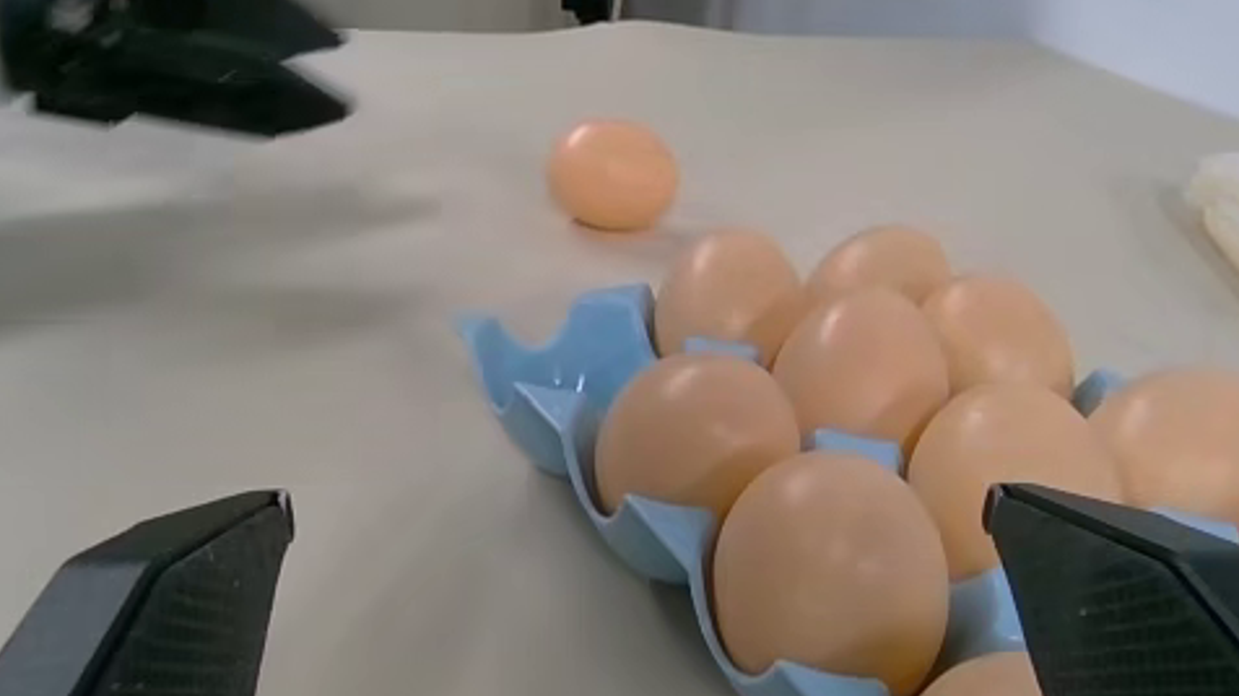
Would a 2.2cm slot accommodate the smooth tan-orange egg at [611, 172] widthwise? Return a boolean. false
